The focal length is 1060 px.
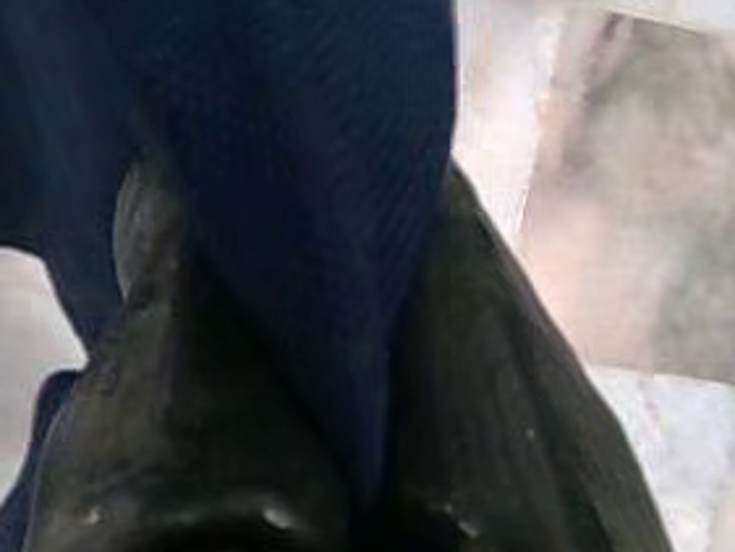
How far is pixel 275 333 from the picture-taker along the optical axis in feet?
0.204

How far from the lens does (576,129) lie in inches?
34.47

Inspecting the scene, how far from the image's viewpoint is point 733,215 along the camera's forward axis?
90.4 cm

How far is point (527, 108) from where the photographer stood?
34.09 inches

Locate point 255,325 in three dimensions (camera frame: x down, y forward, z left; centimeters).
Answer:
(0.3, 6.2, 0.7)

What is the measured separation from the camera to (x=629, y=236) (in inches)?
34.25

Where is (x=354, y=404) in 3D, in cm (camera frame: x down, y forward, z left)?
(0.7, 6.1, 0.1)

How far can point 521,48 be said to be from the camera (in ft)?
2.872

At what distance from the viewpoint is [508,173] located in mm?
849

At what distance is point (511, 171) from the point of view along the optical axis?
2.790 feet

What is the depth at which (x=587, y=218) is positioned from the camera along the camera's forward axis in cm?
86.2

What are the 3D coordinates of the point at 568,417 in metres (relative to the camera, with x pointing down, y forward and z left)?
(0.008, 0.063, -0.012)

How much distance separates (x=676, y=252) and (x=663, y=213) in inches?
1.32
